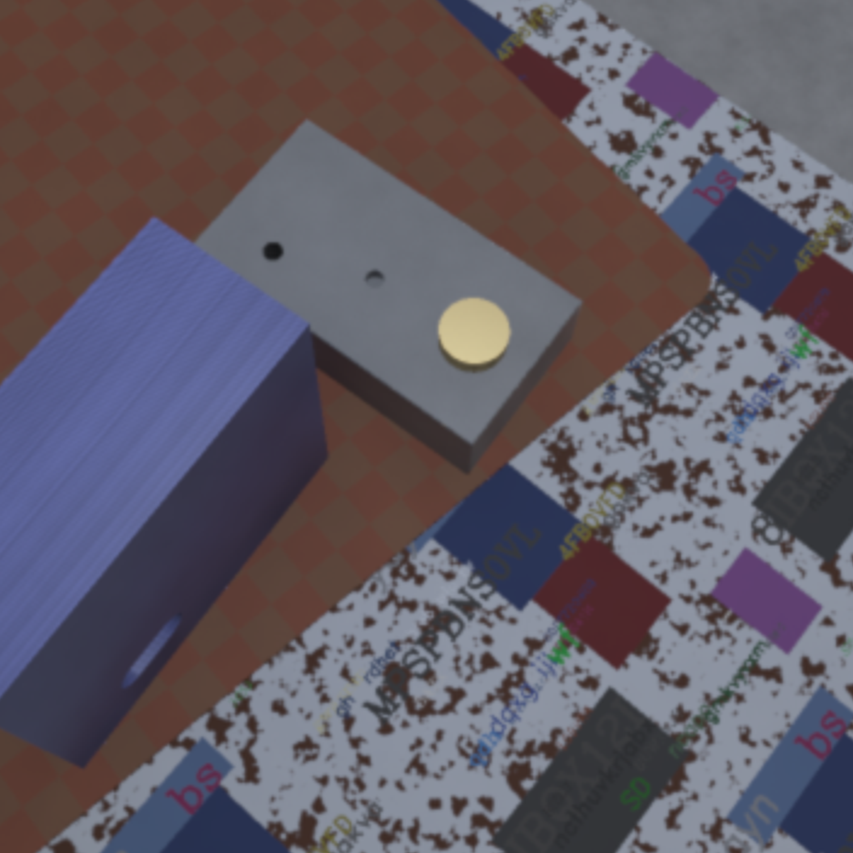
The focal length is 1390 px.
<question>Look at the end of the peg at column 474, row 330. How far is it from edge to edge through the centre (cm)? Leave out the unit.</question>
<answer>2.6</answer>
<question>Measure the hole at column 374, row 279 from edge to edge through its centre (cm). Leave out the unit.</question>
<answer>0.7</answer>
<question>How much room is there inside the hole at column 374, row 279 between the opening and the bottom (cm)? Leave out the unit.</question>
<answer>0.6</answer>
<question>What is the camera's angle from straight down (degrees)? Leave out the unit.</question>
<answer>19</answer>
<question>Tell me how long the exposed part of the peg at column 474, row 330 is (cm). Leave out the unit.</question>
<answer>0.9</answer>
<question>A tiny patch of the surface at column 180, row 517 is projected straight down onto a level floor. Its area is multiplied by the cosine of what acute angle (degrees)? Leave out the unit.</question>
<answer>90</answer>
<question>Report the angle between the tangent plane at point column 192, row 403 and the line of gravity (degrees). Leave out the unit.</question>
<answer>90</answer>
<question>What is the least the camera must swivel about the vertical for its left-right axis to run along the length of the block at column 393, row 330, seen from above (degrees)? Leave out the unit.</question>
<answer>37</answer>
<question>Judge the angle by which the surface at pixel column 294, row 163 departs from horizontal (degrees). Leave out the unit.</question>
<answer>0</answer>
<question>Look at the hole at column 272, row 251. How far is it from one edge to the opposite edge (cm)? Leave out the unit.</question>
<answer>0.8</answer>
